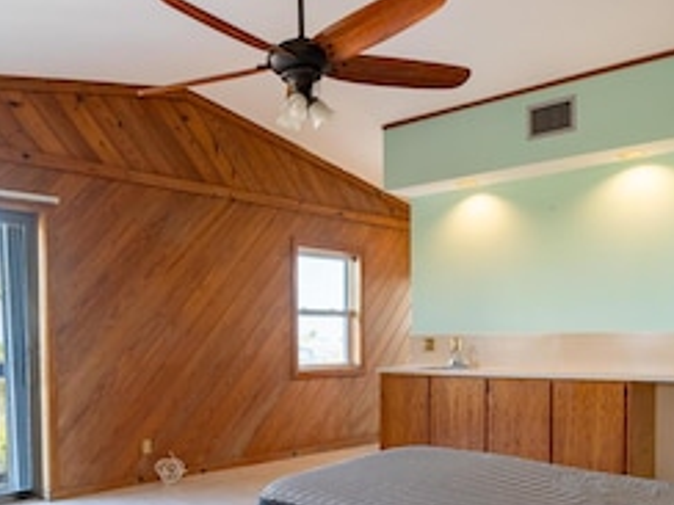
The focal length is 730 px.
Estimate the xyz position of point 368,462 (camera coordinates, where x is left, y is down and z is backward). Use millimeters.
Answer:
(-124, 899, -3023)

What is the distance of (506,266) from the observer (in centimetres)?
612

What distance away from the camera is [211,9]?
4.36m

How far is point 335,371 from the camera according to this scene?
24.4ft

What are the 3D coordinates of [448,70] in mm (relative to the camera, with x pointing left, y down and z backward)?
(-469, -774, -3508)

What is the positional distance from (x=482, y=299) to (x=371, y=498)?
391cm

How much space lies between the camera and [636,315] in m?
5.45

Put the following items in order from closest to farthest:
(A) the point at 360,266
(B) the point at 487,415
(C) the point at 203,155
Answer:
(B) the point at 487,415 < (C) the point at 203,155 < (A) the point at 360,266

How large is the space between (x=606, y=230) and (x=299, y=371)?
2.99 metres

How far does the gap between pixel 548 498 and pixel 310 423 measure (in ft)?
16.1

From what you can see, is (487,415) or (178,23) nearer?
(178,23)

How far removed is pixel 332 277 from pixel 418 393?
218 centimetres

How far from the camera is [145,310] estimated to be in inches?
227

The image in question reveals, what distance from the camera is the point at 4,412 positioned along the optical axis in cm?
501

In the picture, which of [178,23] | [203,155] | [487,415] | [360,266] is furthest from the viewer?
[360,266]

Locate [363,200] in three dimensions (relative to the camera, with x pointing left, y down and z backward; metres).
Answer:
(-0.23, -0.49, -8.04)

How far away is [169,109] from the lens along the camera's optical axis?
619 centimetres

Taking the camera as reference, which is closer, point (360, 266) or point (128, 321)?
point (128, 321)

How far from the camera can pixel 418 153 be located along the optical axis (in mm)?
6279

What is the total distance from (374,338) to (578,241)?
2.77 meters

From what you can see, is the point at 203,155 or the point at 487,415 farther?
the point at 203,155

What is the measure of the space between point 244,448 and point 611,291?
10.9 feet

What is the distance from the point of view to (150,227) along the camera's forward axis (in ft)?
19.4
